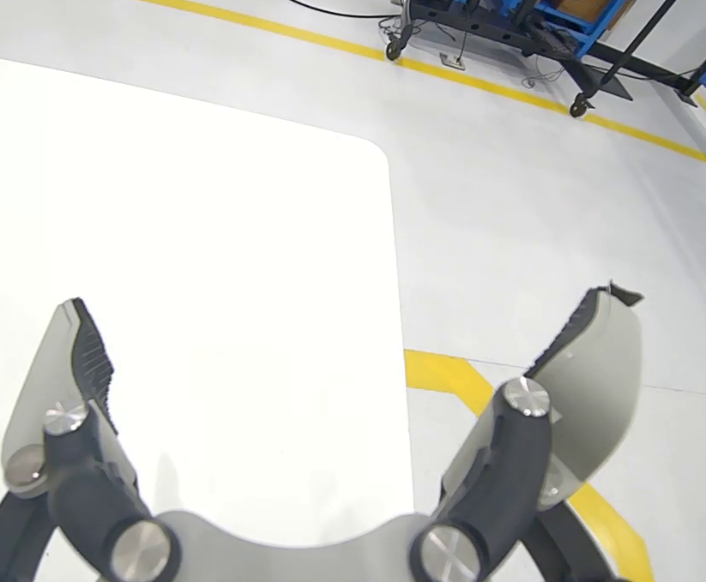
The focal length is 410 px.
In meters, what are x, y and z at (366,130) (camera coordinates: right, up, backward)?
(0.032, 0.577, -1.486)

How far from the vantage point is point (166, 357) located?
0.874 ft

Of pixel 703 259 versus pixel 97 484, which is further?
pixel 703 259

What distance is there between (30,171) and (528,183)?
163.7 cm

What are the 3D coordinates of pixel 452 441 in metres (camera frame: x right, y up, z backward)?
(0.220, -0.355, -0.992)

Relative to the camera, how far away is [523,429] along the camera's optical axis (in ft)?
0.264

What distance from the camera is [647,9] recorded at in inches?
93.95

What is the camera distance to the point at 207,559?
59 millimetres

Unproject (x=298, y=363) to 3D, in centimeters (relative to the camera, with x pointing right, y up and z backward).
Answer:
(-4.3, -5.3, -29.6)

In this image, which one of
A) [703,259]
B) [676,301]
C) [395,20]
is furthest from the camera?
[395,20]

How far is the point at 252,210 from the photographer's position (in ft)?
1.140

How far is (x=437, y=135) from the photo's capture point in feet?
5.262

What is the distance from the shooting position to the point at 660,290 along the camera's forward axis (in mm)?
1539

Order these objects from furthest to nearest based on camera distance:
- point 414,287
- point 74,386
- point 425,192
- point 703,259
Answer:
point 703,259
point 425,192
point 414,287
point 74,386

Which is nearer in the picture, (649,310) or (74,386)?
(74,386)

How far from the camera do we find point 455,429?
1.012m

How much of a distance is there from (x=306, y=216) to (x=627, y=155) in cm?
219.6

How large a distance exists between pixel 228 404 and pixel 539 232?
1439 millimetres

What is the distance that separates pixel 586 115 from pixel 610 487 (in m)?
1.800

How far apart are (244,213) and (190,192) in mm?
50

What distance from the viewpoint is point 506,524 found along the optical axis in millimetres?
69

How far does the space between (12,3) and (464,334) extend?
1956 mm

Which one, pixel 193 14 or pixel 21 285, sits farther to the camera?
pixel 193 14
